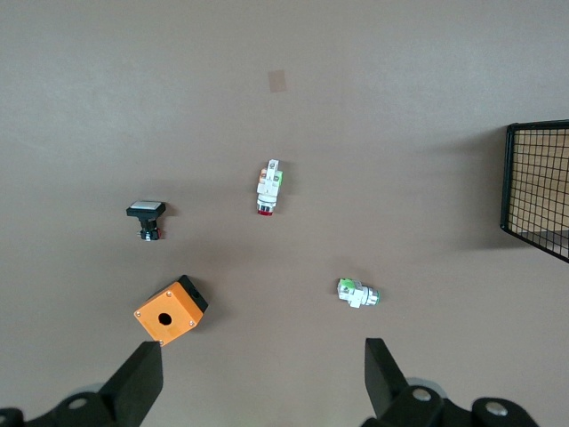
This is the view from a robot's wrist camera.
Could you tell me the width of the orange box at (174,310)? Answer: 97 millimeters.
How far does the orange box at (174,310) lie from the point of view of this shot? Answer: 530 millimeters.
